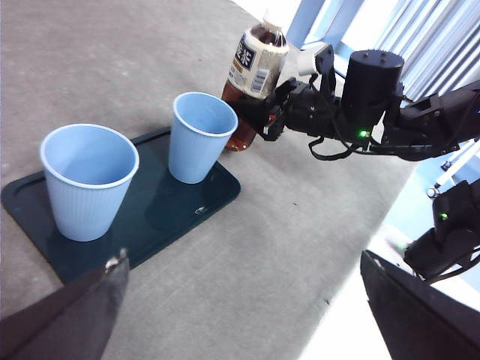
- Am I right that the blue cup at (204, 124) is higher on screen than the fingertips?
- Yes.
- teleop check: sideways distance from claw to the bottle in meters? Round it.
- Just about 0.02m to the right.
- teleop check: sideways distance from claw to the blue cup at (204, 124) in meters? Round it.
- Just about 0.06m to the left.
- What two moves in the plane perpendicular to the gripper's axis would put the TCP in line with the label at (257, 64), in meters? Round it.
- Go 0.01m to the right and 0.06m up.
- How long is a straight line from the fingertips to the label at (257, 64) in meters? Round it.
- Estimated at 0.36m.
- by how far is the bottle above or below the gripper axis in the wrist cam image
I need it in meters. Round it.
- Estimate: 0.08m up.
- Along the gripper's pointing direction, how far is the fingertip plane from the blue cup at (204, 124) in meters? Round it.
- Looks like 0.38m.
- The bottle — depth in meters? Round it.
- Its depth is about 0.43m.
